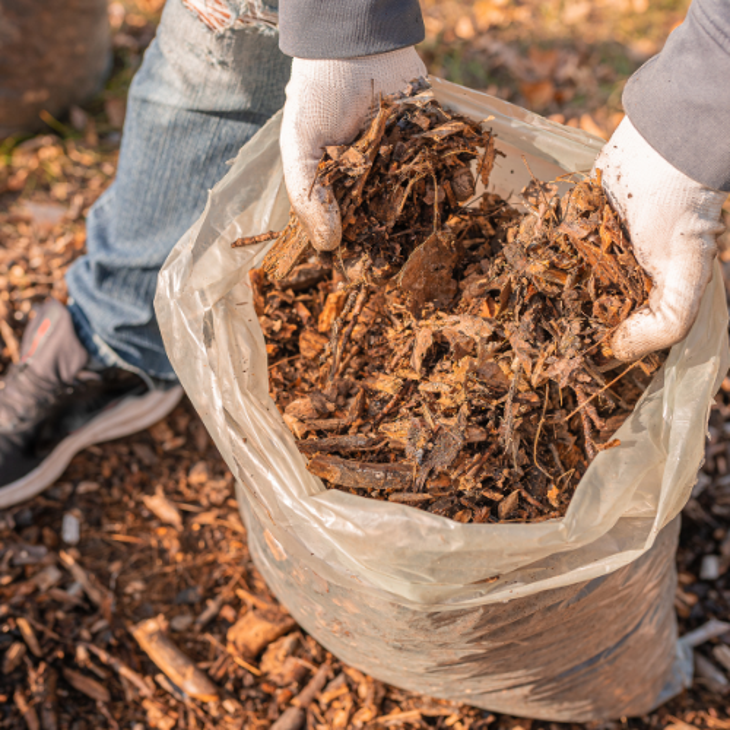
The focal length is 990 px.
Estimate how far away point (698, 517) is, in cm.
110.2
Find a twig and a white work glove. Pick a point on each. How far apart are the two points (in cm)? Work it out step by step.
Twig: pixel (348, 330), depth ≈ 85.8 cm
White work glove: pixel (332, 123), depth ≈ 79.3 cm
Offset in the image plane ≈ 16.4 cm
Depth offset = 85.8 - 79.3 = 6.5 cm
Total distance = sqrt(offset in the image plane^2 + depth offset^2) = sqrt(16.4^2 + 6.5^2) = 17.6 cm
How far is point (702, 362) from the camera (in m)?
0.782
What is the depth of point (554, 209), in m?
0.801
